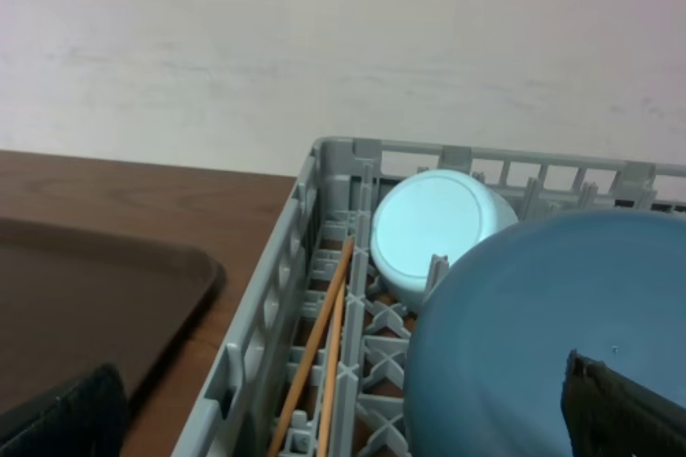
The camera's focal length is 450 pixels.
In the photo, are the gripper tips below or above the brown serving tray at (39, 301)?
Below
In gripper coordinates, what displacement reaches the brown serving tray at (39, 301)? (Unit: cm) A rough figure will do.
Left 25 cm, then down 13 cm, then forward 24 cm
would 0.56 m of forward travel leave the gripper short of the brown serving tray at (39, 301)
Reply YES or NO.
NO
